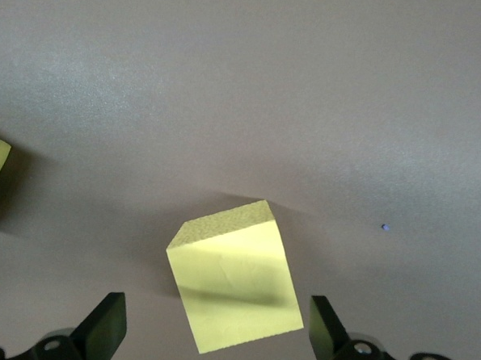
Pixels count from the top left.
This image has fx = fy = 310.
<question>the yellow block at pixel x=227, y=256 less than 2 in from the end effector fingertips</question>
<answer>Yes.</answer>
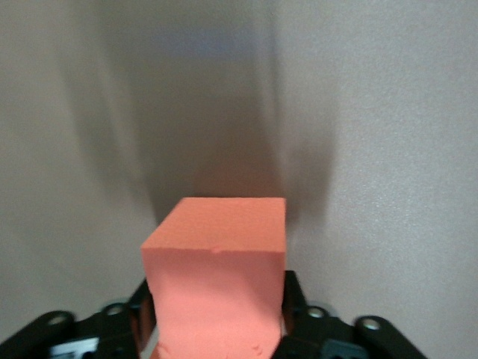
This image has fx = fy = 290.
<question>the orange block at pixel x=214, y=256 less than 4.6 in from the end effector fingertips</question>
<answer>Yes.</answer>
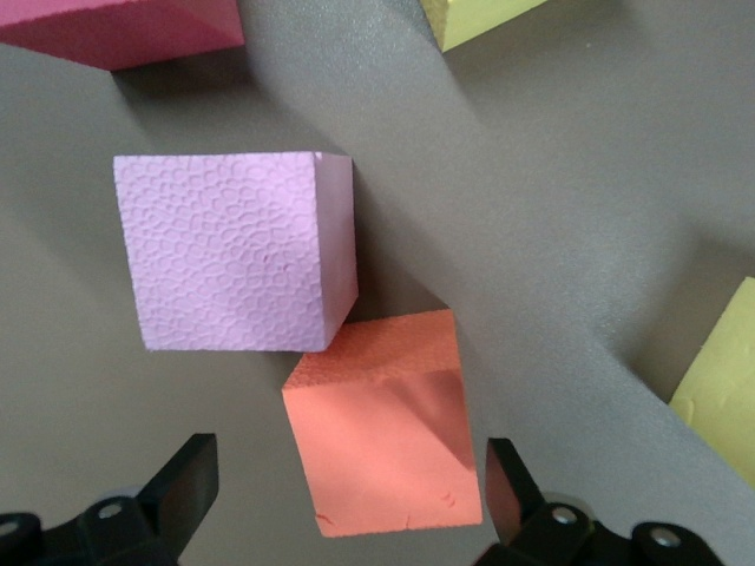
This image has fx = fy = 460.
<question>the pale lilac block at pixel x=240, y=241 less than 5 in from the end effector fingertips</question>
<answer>Yes.</answer>
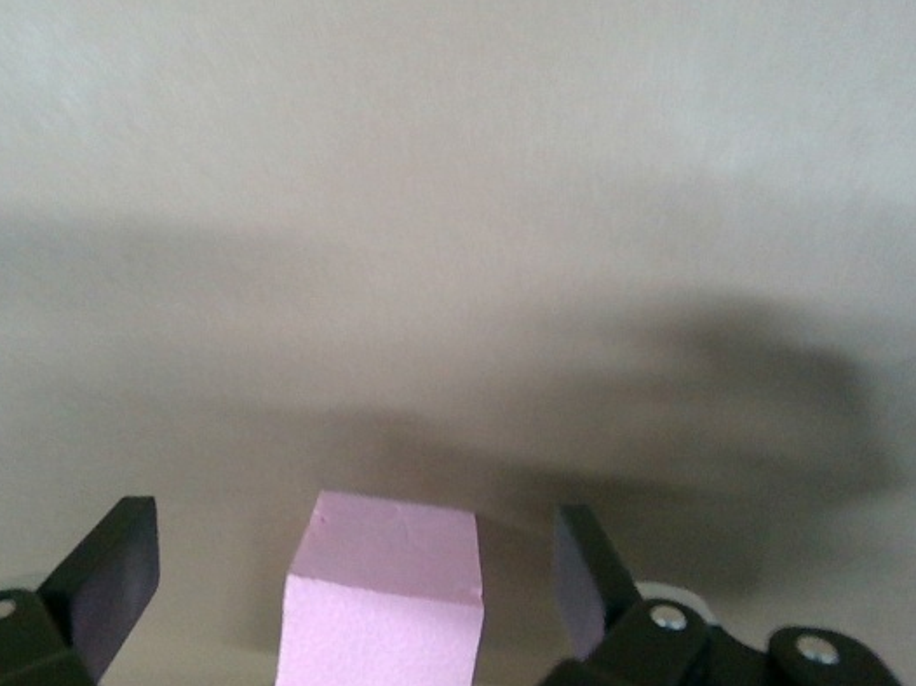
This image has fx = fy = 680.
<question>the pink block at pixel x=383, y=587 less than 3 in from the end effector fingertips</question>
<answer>Yes.</answer>
